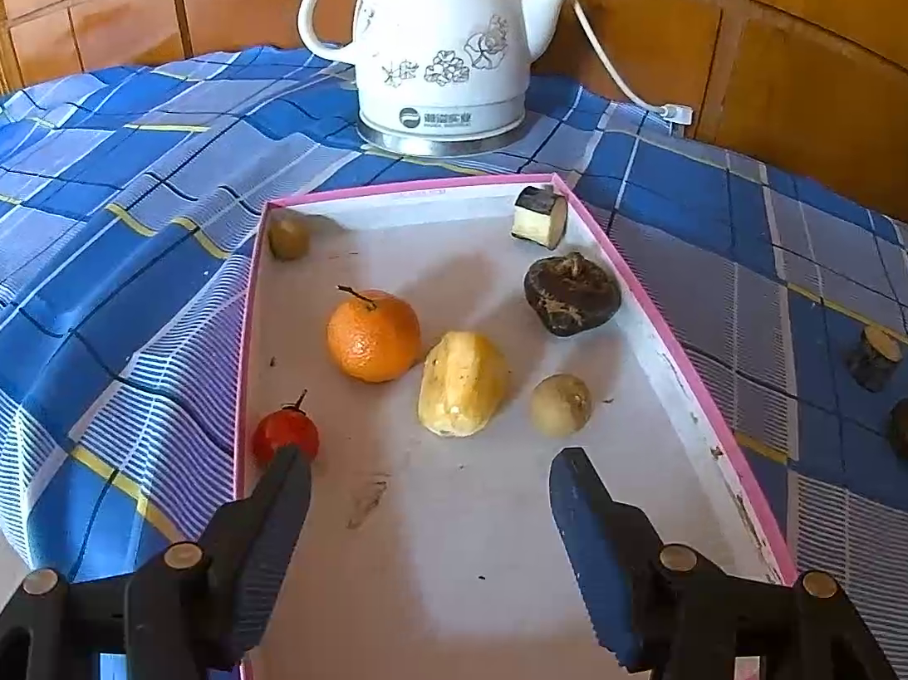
In this image, the depth of the shallow pink-edged tray is roughly 147mm.
A grasp on the yellow chunk at (466, 378) requires a jaw opening of about 35mm.
The distance from the red fruit at (287, 426) to the yellow chunk at (466, 378) is 73mm.
